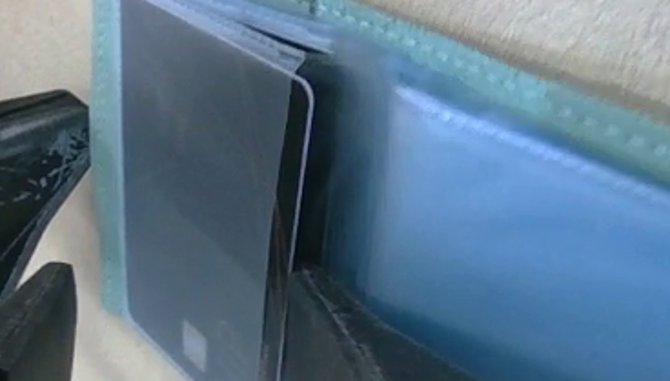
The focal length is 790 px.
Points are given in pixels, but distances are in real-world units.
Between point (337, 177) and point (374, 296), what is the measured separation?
0.069 feet

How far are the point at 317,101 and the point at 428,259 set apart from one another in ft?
0.099

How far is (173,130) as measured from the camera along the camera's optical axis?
15.3cm

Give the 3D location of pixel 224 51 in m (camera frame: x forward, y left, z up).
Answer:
(0.136, 0.019, 0.024)

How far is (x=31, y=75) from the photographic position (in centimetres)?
21.0

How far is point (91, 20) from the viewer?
17.2 centimetres

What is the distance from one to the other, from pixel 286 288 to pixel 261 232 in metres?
0.011

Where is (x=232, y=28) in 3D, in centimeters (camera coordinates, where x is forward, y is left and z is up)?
(13.6, 1.8, 2.8)

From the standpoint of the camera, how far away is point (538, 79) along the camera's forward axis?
0.110m

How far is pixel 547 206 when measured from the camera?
111mm

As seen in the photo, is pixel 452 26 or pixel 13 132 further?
pixel 13 132

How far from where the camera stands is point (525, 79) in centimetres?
11.0

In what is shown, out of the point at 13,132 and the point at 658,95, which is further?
the point at 13,132

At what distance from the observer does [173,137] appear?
0.505 ft

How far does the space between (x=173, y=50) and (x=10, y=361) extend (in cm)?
7.3

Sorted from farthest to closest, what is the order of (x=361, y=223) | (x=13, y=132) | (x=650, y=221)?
1. (x=13, y=132)
2. (x=361, y=223)
3. (x=650, y=221)

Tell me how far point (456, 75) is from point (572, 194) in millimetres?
23

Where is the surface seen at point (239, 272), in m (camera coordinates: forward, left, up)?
(0.153, 0.019, -0.016)

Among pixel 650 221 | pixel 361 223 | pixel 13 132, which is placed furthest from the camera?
pixel 13 132

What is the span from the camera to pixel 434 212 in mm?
123

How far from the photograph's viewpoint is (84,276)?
0.756 ft
